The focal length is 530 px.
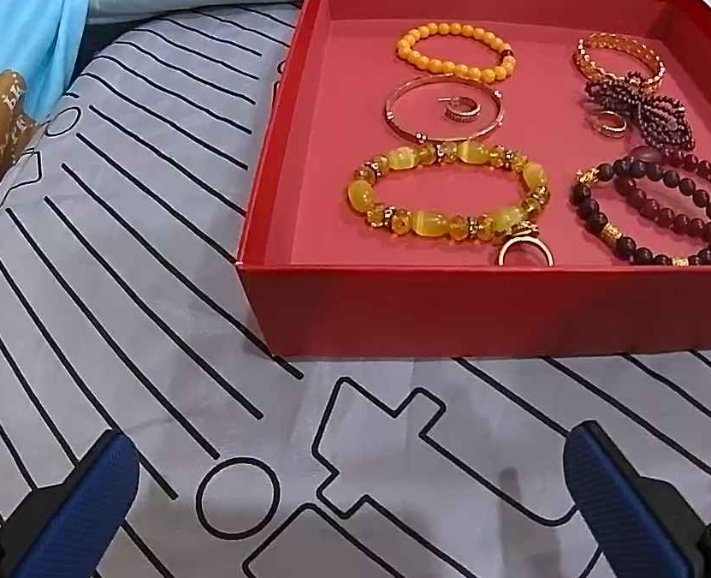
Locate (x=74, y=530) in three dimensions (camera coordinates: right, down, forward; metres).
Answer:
(-0.048, 0.042, 0.074)

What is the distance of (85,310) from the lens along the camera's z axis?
18.6 centimetres

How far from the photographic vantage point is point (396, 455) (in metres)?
0.152

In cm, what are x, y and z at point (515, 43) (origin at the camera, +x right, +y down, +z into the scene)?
(9.6, -14.6, 27.9)

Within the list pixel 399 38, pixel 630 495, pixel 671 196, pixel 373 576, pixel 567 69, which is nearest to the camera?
pixel 630 495

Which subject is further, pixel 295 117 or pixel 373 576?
pixel 295 117

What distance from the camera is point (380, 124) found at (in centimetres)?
23.8

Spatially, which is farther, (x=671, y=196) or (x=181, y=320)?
(x=671, y=196)

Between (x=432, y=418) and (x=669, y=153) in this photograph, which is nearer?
(x=432, y=418)

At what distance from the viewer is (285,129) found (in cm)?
18.5

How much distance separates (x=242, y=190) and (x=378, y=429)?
11.8 cm

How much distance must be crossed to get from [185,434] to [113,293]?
0.068 m

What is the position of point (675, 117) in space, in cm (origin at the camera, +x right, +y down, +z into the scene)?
(16.9, -8.8, 22.9)

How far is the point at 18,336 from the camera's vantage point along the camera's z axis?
0.179m

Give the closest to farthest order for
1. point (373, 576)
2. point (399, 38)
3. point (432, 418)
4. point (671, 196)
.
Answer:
point (373, 576)
point (432, 418)
point (671, 196)
point (399, 38)

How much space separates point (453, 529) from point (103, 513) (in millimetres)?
95

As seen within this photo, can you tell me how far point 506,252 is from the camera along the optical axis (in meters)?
0.190

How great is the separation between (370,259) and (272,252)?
0.042 meters

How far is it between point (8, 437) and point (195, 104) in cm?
19.0

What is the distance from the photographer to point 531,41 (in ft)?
0.920

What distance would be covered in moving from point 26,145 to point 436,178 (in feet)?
0.794

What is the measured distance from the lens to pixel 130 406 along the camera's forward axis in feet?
0.535

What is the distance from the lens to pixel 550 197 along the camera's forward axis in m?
0.201
